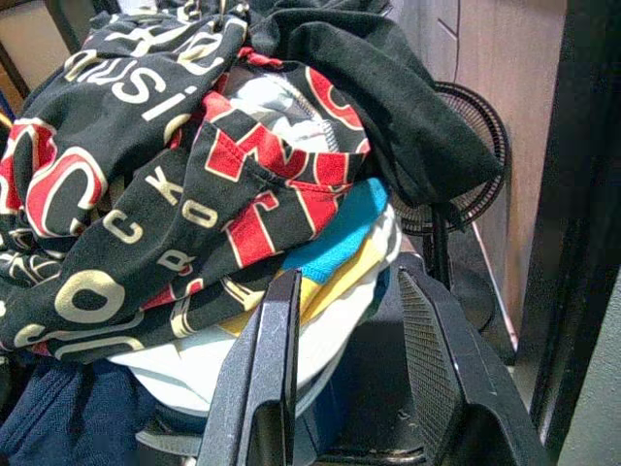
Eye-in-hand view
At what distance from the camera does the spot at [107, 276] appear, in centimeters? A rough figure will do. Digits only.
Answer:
19
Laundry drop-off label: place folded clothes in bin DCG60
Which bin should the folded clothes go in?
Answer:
Bin DCG60
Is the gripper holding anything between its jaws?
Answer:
No, the gripper's jaws are open and not holding anything.
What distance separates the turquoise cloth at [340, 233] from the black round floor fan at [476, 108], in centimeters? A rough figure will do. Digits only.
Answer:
57
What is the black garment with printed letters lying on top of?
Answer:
It is lying on top of a pile of other cloth, including white, yellow and turquoise pieces.
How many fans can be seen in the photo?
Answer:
There is one fan.
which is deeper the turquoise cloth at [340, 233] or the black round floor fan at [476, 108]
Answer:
black round floor fan
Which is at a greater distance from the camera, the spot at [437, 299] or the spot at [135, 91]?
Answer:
spot at [135, 91]
